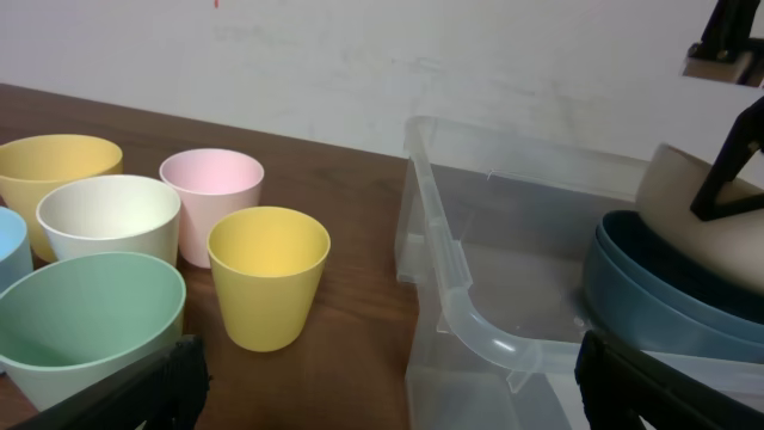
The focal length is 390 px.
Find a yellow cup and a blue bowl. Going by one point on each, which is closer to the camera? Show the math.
Yellow cup: at (269, 243), depth ≈ 29.2 cm
Blue bowl: at (14, 240), depth ≈ 21.3 cm
Comparison: 21.3 < 29.2
Answer: blue bowl
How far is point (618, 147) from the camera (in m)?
0.613
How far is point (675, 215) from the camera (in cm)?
30.6
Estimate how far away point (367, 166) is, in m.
0.569
